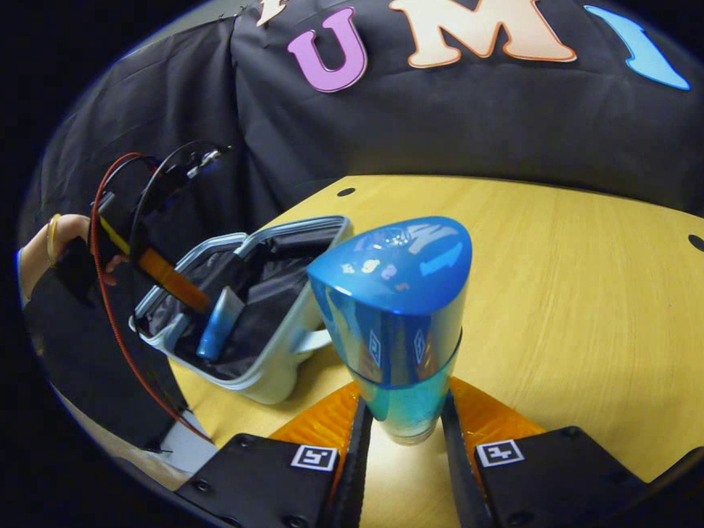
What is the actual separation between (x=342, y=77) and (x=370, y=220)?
471 millimetres

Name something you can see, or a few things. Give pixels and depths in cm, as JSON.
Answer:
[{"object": "bottle", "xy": [393, 310], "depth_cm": 5.3}]

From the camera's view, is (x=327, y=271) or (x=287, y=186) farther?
(x=287, y=186)

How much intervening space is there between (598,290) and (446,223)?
0.967ft

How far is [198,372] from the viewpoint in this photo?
215mm

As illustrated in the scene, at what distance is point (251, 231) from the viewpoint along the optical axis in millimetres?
1058

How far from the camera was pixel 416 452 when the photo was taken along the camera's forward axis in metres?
0.15

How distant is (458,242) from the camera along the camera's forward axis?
6.3 cm

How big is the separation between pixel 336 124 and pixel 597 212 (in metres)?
0.70

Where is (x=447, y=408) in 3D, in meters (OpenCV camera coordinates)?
(0.040, 0.076, 0.097)

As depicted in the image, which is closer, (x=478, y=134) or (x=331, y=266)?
(x=331, y=266)

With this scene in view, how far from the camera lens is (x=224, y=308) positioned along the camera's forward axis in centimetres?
34.4

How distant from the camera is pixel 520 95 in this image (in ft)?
1.11

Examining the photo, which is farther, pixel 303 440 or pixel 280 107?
pixel 280 107

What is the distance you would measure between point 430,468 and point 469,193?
0.55 meters

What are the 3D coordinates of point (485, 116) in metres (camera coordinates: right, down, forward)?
(0.264, -0.367, 0.423)

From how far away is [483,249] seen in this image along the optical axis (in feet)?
1.11

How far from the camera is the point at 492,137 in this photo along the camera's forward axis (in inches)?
17.67
